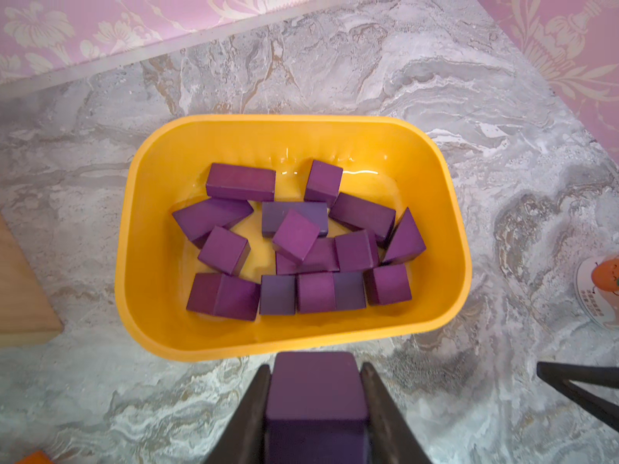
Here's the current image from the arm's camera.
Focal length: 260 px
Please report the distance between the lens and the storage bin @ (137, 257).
Depth: 17.9 cm.

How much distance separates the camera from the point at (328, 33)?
Close to 33.4 cm.

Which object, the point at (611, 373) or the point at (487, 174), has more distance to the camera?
The point at (487, 174) lies farther out.

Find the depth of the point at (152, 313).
The point at (152, 313) sits about 17.9 cm away.

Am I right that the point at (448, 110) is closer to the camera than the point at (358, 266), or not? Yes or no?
No.

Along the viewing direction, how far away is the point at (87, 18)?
Looks like 26.8 cm.

